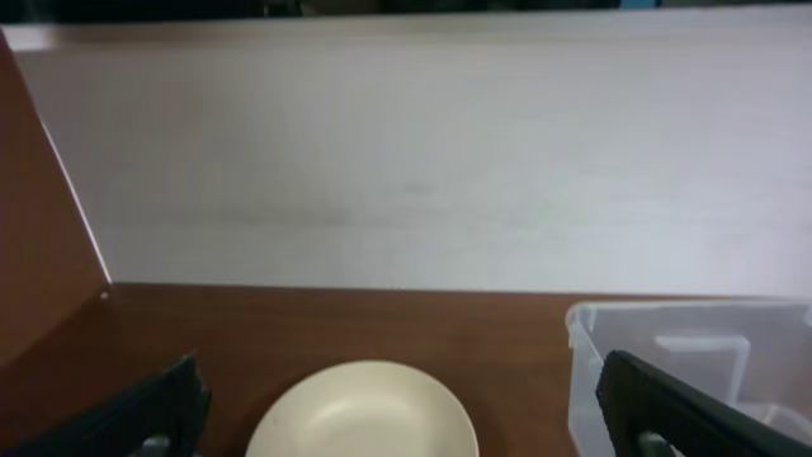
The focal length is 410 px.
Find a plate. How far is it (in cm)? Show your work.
Location: (371, 408)
Endpoints: (270, 408), (463, 408)
Apparent size = 463 − 270 = 193 px
True size ≈ 18.8 cm
Distance = focal length × true size ÷ apparent size = 410 × 18.8 ÷ 193 = 39.9 cm
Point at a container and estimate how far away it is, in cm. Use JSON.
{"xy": [731, 347], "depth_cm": 40.4}
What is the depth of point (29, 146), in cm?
55.0
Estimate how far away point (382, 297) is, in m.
0.641
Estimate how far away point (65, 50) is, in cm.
52.8
